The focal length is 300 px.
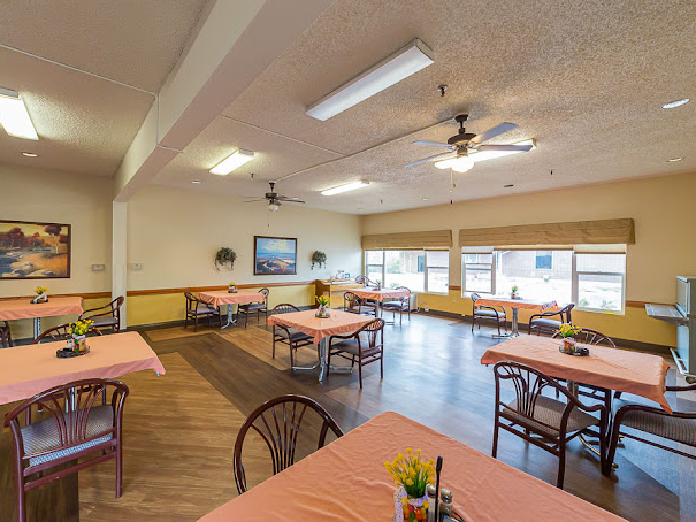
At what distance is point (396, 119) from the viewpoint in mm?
2965

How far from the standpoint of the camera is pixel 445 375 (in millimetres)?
3950

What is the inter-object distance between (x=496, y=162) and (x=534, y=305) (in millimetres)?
2629

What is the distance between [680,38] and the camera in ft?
6.36

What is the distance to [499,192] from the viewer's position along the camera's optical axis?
253 inches

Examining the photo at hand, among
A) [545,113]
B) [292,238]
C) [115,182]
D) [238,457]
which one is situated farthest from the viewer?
[292,238]

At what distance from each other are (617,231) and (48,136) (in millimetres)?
8434

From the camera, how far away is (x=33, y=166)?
461 centimetres

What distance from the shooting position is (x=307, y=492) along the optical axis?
103 centimetres

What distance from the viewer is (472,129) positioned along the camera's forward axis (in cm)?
327

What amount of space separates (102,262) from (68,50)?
4545 mm

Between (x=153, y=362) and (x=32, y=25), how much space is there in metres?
2.33

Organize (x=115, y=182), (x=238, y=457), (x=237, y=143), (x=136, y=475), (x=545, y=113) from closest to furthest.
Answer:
(x=238, y=457), (x=136, y=475), (x=545, y=113), (x=237, y=143), (x=115, y=182)

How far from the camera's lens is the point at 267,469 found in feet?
6.96

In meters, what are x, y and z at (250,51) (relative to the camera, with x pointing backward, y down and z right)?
(-1.46, -1.04, -0.49)

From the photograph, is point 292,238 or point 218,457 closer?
point 218,457

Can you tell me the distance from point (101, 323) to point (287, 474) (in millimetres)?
5091

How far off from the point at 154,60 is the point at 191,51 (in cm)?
46

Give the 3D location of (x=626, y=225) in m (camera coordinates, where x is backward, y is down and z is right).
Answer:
(-5.33, -0.59, 4.66)

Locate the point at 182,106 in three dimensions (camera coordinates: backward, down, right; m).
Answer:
(-2.04, -1.08, -1.16)

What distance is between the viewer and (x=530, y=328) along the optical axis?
5.60 metres

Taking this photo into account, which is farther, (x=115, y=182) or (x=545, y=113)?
(x=115, y=182)

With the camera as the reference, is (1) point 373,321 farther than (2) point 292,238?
No
